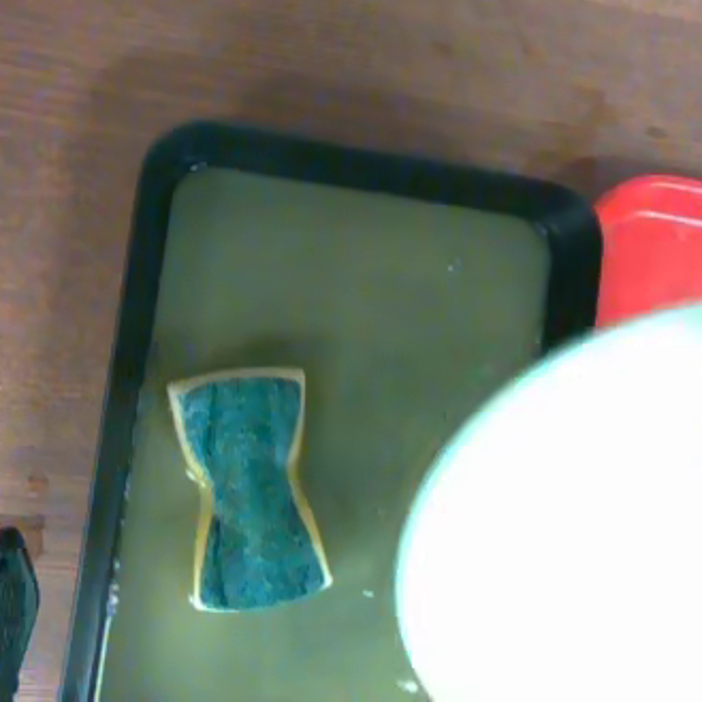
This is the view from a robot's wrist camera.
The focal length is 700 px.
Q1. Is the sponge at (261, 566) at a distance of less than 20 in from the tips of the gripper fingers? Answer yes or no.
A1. yes

